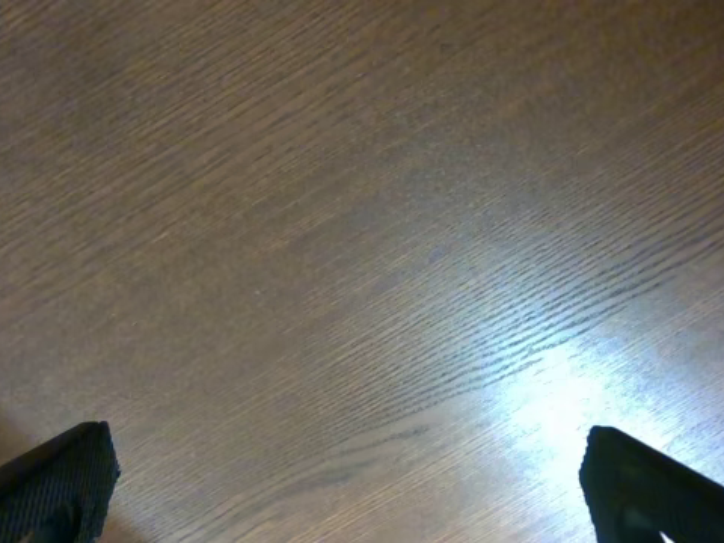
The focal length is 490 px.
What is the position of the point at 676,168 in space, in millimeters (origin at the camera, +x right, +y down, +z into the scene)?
(171, -56, 271)

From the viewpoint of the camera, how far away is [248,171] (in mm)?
233

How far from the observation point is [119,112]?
21.7 cm

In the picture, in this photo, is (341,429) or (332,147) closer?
(332,147)

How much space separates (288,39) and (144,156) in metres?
0.086

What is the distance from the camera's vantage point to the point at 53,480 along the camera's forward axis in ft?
0.244

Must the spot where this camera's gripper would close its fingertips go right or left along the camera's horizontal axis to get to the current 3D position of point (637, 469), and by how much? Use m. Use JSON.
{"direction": "right", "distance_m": 0.047}

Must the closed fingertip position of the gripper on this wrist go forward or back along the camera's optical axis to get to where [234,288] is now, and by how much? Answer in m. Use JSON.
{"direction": "forward", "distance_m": 0.150}

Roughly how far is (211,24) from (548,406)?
0.893ft

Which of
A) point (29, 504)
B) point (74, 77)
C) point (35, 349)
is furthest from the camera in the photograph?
point (35, 349)

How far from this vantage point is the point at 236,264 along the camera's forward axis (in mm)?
242

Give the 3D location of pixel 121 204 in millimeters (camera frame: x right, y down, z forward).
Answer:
(-114, -32, 226)

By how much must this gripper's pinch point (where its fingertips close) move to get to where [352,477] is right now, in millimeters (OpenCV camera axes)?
(-2, 85, 188)

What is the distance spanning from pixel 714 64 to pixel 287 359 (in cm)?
27.3

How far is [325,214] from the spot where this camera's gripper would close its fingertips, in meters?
0.163

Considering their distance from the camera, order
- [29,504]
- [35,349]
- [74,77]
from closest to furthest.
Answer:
1. [29,504]
2. [74,77]
3. [35,349]

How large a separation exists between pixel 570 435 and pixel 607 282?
9.6cm

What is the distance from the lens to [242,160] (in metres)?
0.231

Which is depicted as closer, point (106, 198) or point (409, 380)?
point (106, 198)

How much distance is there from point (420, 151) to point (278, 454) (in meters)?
0.181

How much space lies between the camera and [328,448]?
0.904 ft

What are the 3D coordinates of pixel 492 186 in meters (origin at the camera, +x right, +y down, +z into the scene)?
(0.067, -0.044, 0.256)

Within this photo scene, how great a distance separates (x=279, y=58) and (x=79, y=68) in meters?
0.089

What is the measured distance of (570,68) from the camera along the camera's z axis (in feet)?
0.814

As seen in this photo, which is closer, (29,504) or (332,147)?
(29,504)

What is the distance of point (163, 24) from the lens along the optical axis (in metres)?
0.212

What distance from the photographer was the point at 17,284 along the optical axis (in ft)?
0.744
